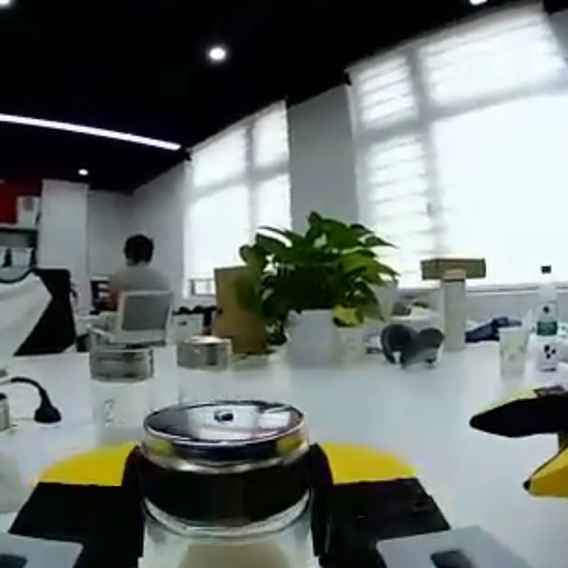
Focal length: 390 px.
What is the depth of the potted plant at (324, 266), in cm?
94.2
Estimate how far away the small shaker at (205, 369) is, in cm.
36.8
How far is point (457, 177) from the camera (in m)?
2.05
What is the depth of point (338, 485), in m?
0.07
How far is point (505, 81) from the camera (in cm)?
171.7
